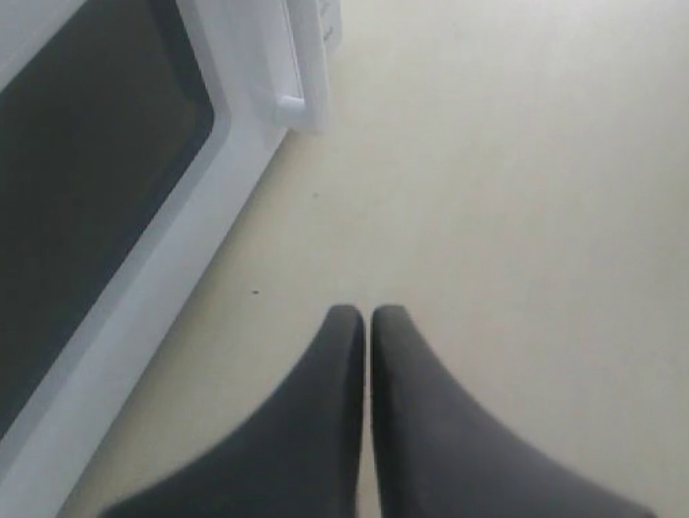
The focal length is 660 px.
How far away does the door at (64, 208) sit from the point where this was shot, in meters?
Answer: approx. 0.278m
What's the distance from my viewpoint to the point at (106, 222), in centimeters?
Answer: approx. 30.8cm
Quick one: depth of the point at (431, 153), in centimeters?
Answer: approx. 43.7cm
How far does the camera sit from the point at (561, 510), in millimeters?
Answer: approx. 57mm
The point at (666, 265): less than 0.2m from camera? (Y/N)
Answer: N
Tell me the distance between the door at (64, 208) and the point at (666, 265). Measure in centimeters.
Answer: approx. 31.7cm
